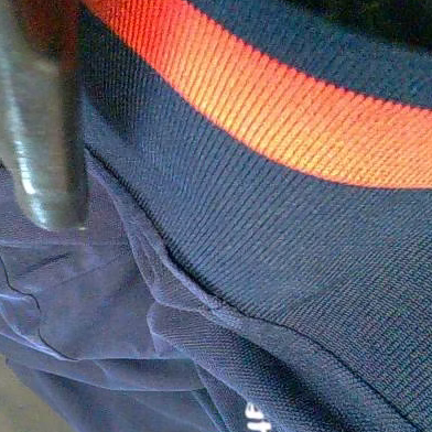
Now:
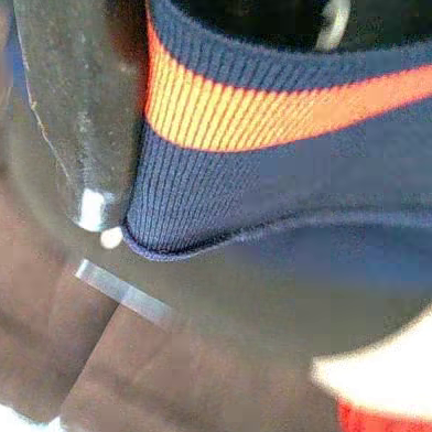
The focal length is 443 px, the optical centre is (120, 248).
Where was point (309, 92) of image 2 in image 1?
on the gripper
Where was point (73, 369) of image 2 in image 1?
out of view
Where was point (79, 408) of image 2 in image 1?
out of view
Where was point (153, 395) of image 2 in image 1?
out of view
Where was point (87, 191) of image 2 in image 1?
on the gripper
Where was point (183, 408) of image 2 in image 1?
out of view
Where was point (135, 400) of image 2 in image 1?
out of view
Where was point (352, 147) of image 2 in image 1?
on the gripper
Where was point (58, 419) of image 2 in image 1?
out of view
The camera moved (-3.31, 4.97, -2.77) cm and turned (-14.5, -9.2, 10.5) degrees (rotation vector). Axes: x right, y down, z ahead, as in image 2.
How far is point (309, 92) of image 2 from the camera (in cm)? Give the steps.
Same point in image 1: it moves with the camera, so can't triangulate
Depth by eye ≈ 5.4 cm
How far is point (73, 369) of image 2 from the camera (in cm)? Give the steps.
Same point in image 1: out of view, so can't triangulate
Depth by eye ≈ 93.8 cm
